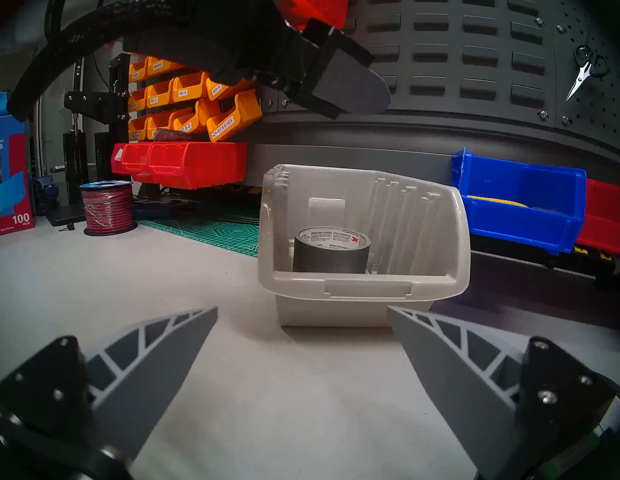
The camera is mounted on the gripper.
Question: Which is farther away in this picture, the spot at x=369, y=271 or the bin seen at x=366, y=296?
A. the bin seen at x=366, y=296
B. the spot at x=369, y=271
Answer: B

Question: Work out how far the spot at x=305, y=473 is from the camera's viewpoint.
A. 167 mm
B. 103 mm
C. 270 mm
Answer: B

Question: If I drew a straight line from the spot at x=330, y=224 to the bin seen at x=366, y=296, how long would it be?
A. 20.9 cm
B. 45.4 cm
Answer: A

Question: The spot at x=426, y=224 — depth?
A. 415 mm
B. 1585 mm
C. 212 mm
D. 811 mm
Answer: C

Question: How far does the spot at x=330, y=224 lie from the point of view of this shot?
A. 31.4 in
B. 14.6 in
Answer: B

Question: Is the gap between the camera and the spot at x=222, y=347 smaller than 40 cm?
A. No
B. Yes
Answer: B

